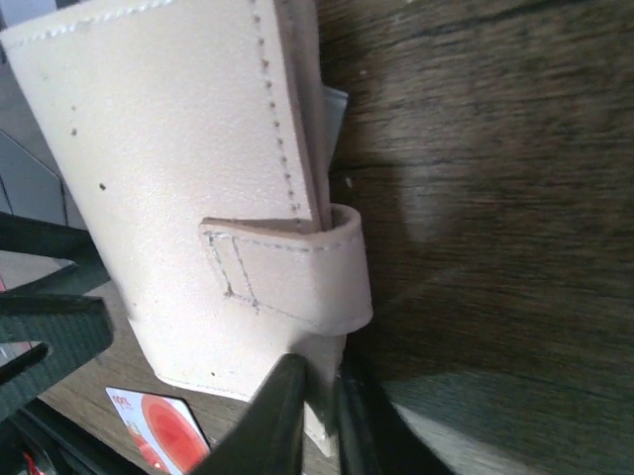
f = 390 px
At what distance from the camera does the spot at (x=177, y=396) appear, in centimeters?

approx. 16.5 cm

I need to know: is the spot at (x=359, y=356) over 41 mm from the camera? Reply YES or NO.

YES

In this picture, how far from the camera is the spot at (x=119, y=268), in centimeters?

approx. 10.4 cm

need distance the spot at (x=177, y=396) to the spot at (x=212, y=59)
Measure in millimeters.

approx. 149 mm

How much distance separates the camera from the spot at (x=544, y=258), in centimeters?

approx. 6.2 cm

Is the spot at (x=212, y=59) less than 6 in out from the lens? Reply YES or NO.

YES

